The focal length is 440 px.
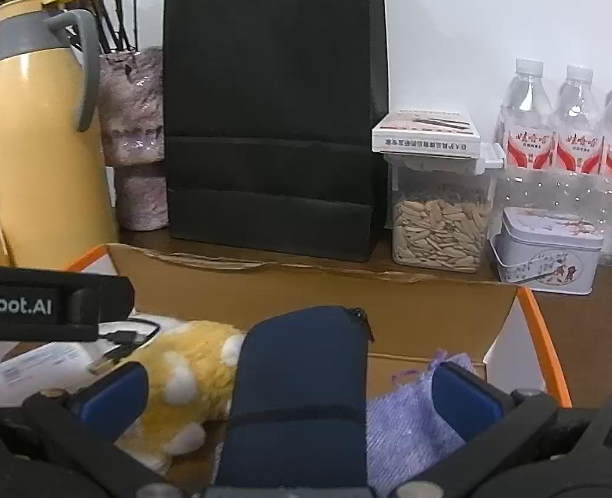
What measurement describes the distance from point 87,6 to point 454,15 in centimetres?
43.7

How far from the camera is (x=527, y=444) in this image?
0.229 feet

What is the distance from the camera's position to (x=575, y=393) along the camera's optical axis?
26.8 centimetres

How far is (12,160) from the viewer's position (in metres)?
0.377

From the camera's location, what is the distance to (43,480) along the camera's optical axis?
0.165 ft

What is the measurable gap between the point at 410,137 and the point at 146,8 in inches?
17.69

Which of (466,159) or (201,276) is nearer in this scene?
(201,276)

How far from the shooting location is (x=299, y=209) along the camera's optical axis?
47.8cm

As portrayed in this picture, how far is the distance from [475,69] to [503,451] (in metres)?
0.501

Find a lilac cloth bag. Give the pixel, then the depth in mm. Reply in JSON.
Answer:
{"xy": [413, 431], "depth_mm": 181}

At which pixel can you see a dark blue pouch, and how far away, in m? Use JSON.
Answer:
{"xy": [300, 395], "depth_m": 0.195}

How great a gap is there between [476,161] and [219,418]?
30.8 centimetres

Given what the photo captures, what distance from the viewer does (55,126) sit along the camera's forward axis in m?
0.383

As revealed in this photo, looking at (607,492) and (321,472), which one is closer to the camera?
(607,492)

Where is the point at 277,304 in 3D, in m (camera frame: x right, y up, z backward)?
(-0.021, -0.041, -0.323)

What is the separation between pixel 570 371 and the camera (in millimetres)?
292

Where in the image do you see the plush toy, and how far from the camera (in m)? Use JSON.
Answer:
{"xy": [187, 383], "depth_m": 0.207}

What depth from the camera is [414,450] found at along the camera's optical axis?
17.5cm

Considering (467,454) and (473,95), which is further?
(473,95)

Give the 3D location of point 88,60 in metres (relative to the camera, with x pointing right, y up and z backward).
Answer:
(-0.205, 0.180, -0.361)
